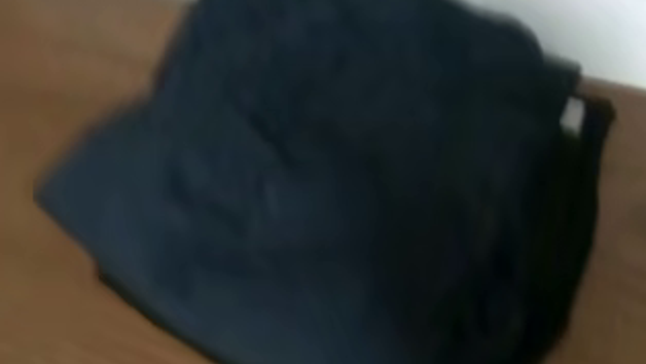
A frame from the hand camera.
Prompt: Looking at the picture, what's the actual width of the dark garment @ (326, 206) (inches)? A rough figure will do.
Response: about 11 in

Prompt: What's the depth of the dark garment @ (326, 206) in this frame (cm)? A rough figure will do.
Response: about 39 cm

